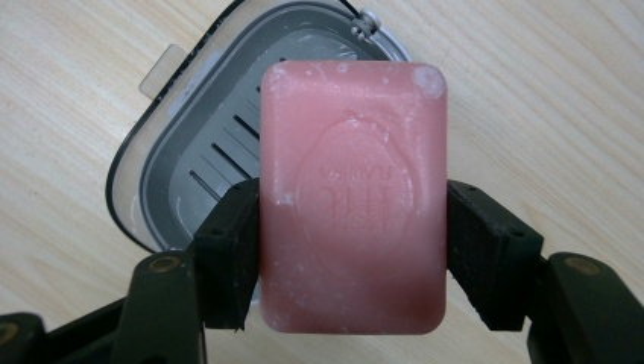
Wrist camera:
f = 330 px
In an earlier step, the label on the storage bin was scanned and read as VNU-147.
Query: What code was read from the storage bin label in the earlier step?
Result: VNU-147
Query: What is the distance between the camera and the dish at (183, 175) (centimeters)?
Result: 15.4 centimetres
Query: how far between point (424, 15) and the dish at (183, 175)
(in centimeters)
Result: 14.6 centimetres
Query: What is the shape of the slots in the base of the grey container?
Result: Long and narrow
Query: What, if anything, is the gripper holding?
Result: The gripper is holding a pink bar of soap.
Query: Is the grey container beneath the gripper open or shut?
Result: Open
